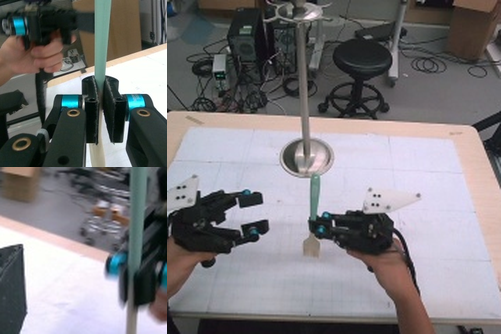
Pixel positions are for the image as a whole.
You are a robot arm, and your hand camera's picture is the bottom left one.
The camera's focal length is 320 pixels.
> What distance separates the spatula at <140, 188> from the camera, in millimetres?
153 millimetres
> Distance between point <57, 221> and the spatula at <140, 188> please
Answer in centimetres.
260.4 centimetres
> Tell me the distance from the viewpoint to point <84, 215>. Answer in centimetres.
308.1 centimetres
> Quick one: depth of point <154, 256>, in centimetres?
20.1 centimetres
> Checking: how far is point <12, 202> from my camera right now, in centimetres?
298.2 centimetres
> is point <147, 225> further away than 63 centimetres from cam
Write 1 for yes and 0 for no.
0
